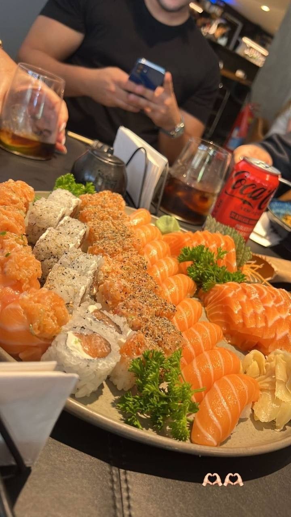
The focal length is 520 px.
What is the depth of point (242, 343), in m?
0.509
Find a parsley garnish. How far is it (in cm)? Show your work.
Pixel: (159, 394)
Edges: (146, 351), (175, 439)
Apparent size = sqrt((175 - 146)^2 + (439 - 351)^2) = 93 px
Actual size: about 6.7 cm
Depth = focal length * actual size / apparent size = 520 * 6.7 / 93 = 37.5 cm
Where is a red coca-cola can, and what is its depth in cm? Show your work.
Pixel: (246, 195)
Edges: (228, 225), (264, 162)
Apparent size = sqrt((264 - 228)^2 + (225 - 162)^2) = 73 px
Actual size: about 8.5 cm
Depth = focal length * actual size / apparent size = 520 * 8.5 / 73 = 60.5 cm
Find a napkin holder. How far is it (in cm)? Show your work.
Pixel: (139, 166)
Edges: (127, 128), (148, 209)
Apparent size = sqrt((148 - 127)^2 + (209 - 128)^2) = 84 px
Actual size: about 10.8 cm
Depth = focal length * actual size / apparent size = 520 * 10.8 / 84 = 66.9 cm
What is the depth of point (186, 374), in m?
0.409
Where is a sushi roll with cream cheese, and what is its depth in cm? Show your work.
Pixel: (85, 356)
Edges: (53, 341), (112, 369)
Apparent size = sqrt((112 - 53)^2 + (369 - 341)^2) = 65 px
Actual size: about 4.6 cm
Depth = focal length * actual size / apparent size = 520 * 4.6 / 65 = 36.8 cm
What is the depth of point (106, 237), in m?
0.511
